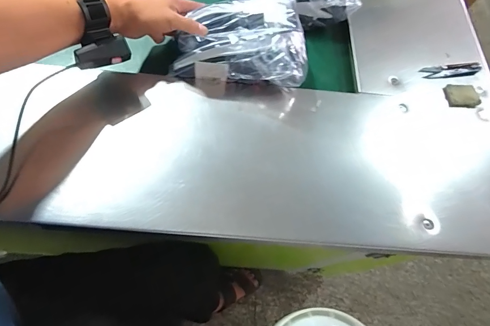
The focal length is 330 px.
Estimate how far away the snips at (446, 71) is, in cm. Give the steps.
Endpoints: (420, 73), (481, 67)
Physical size ≈ 10.8 cm
Apparent size = √((481 - 420)² + (73 - 67)²) = 61 px
Depth = focal length · physical size / apparent size = 330 · 10.8 / 61 = 58.4 cm
